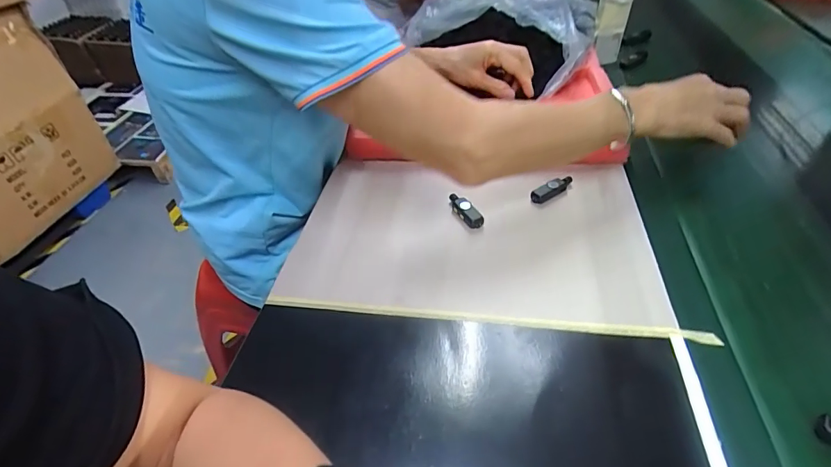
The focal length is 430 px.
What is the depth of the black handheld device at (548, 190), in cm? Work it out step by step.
Edges: (530, 200), (572, 177)
Actual size ~ 5.5 cm
Size in pixels = sqrt((572 - 530)**2 + (200 - 177)**2) = 48 px
Distance = focal length * actual size / size in pixels = 430 * 5.5 / 48 = 49.3 cm
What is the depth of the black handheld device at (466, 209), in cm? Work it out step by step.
Edges: (450, 194), (482, 226)
Actual size ~ 5.1 cm
Size in pixels = sqrt((482 - 450)**2 + (226 - 194)**2) = 45 px
Distance = focal length * actual size / size in pixels = 430 * 5.1 / 45 = 48.7 cm
